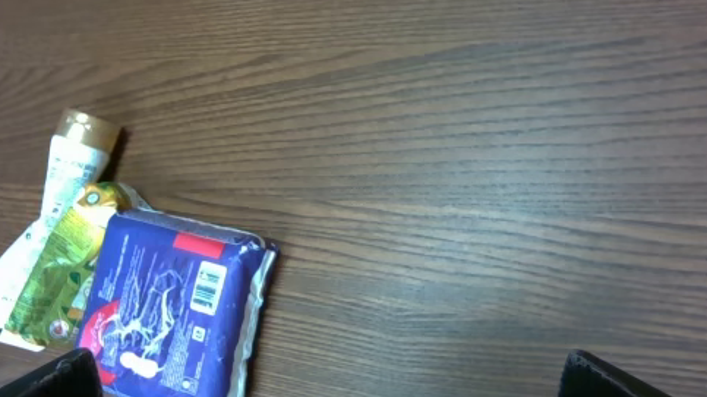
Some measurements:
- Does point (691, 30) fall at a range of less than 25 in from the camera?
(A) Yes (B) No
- (A)
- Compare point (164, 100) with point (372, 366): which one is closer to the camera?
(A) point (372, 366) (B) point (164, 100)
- (A)
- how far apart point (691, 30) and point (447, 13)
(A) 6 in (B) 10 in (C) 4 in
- (A)
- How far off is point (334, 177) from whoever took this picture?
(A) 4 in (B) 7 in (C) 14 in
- (C)
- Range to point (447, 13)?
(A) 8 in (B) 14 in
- (B)
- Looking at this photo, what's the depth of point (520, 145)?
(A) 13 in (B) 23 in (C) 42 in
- (A)
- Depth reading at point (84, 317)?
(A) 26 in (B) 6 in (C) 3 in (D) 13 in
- (D)
